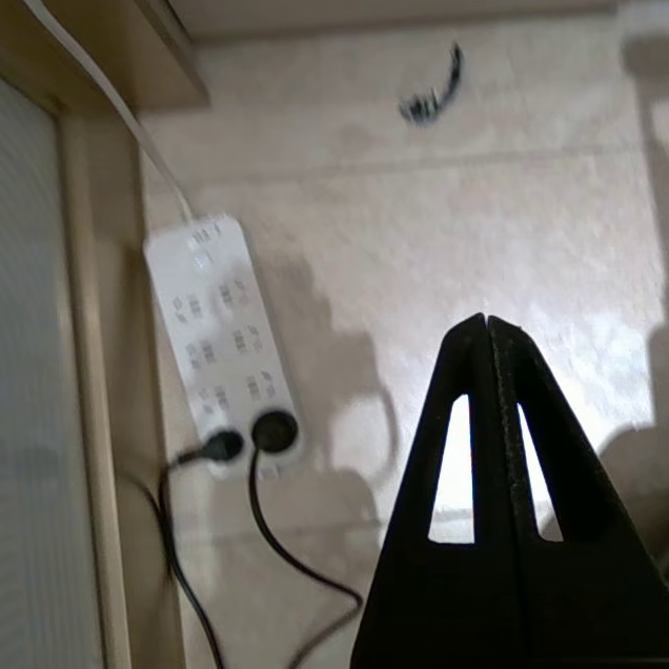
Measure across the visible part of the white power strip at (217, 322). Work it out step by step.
Actual span ≈ 17.9 cm
Endpoints: (187, 224), (250, 430)
Span in the image = √((250 − 187)² + (430 − 224)²) = 215 px
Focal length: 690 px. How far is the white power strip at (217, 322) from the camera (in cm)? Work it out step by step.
Distance from the camera = focal length × actual span / span in the image = 690 × 17.9 / 215 = 57.4 cm
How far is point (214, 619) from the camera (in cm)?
60.6
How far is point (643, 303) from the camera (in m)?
0.624
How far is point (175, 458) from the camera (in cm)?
55.9
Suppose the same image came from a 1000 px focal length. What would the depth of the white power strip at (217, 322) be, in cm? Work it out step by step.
Distance from the camera = focal length × actual span / span in the image = 1000 × 17.9 / 215 = 83.3 cm
